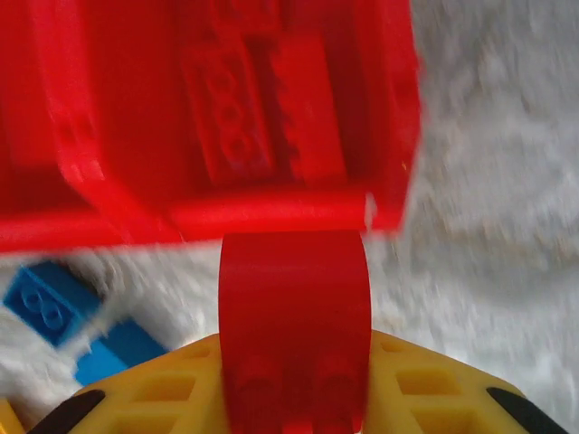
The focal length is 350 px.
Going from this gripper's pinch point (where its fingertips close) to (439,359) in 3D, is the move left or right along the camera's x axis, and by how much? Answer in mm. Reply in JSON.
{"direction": "right", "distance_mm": 30}

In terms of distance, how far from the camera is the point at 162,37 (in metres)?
0.164

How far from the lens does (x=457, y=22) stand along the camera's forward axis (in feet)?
0.569

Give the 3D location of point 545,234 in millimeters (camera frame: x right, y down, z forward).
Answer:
(132, 9, 181)

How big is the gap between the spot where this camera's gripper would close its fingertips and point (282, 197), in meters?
0.077

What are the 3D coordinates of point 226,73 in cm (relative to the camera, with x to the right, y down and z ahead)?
(-3.1, -6.9, 16.9)

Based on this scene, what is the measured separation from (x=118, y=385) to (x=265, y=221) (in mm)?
101

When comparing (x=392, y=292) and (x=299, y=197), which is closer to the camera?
(x=299, y=197)

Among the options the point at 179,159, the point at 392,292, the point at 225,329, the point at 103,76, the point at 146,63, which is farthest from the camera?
the point at 392,292

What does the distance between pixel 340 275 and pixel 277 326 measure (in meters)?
0.017

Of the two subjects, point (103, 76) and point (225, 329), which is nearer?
point (225, 329)

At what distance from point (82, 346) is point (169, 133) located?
16.9cm

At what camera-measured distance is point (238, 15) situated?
16.2 cm

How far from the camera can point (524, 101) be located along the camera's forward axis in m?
0.174

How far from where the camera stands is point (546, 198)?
179mm

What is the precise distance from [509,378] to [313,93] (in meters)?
0.188

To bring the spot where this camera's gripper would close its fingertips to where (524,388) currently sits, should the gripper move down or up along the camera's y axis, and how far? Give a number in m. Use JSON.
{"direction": "down", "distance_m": 0.060}

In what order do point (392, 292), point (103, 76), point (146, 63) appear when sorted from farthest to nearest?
point (392, 292) → point (146, 63) → point (103, 76)

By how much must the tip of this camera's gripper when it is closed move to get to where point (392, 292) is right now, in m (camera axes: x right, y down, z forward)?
(0.056, 0.007, 0.106)

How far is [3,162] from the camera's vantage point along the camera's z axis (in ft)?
0.709

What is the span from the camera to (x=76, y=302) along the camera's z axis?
212 millimetres

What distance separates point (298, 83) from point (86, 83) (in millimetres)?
85

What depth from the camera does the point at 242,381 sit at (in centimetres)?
7.1

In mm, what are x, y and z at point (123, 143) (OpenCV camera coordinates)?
(-66, -29, 138)

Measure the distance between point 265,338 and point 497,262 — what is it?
0.163 metres

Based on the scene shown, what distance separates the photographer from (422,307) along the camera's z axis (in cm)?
19.8
